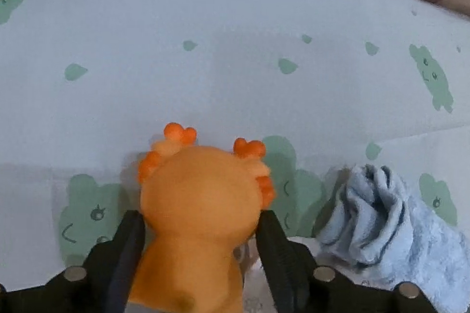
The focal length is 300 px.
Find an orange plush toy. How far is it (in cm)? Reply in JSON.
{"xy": [202, 197], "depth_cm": 10.4}
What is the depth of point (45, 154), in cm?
14.5
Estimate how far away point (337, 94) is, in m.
0.174
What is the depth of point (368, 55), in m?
0.188
